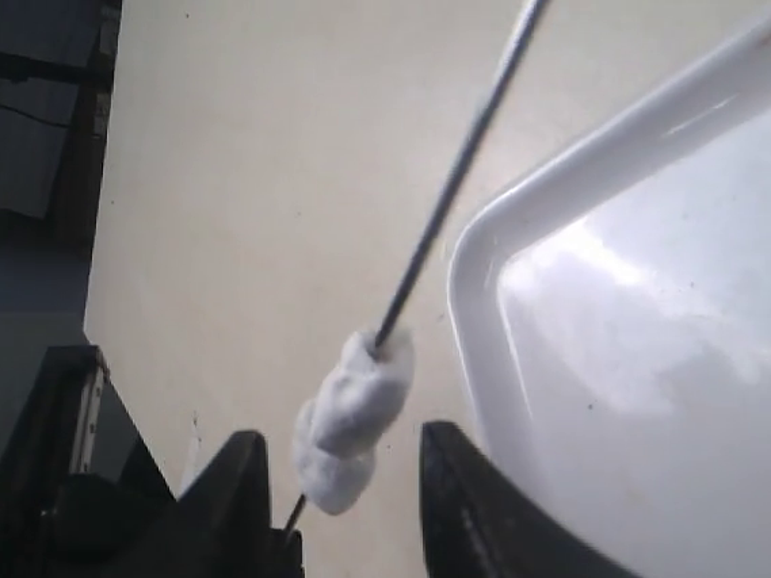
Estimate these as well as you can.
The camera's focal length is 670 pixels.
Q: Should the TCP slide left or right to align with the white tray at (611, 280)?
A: Right, no doubt.
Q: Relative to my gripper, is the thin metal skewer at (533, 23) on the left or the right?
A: Right, as far as I can tell.
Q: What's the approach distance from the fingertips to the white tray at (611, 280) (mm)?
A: I'd say 86 millimetres.
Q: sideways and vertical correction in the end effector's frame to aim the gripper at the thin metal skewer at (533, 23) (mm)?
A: The sideways and vertical offset from the gripper's axis to the thin metal skewer at (533, 23) is 65 millimetres to the right and 81 millimetres up.
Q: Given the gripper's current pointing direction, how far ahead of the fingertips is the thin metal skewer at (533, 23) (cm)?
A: The thin metal skewer at (533, 23) is 14.1 centimetres ahead.
